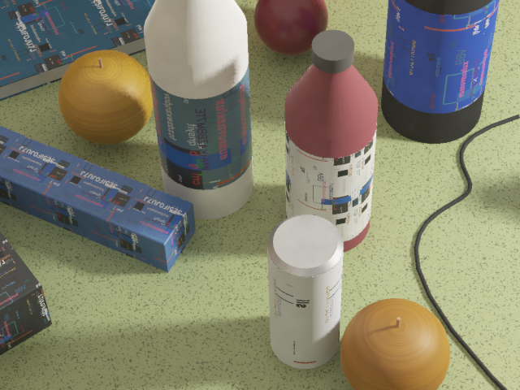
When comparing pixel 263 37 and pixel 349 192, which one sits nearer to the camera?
pixel 349 192

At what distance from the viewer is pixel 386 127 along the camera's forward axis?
1.175 metres

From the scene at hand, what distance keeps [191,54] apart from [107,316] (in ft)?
0.752

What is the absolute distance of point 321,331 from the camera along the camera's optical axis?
98.7 cm

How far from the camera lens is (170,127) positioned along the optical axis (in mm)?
1037

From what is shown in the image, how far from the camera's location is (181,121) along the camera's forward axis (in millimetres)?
1024

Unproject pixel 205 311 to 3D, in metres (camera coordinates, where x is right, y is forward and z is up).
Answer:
(-0.043, 1.064, -0.092)

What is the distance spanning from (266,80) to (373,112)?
0.782ft

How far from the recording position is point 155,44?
0.977m

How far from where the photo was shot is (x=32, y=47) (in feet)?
3.996

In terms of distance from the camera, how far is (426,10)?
104.1 cm

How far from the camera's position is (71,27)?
123.3 cm

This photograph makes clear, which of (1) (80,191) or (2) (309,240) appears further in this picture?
(1) (80,191)

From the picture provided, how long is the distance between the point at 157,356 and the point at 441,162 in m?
0.299

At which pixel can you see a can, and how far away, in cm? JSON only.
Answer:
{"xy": [305, 290], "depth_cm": 93.9}

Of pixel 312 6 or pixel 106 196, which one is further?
pixel 312 6

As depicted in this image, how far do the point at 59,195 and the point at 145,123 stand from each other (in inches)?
4.21

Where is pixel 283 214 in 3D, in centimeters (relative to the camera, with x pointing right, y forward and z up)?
(1.9, 112.0, -1.6)
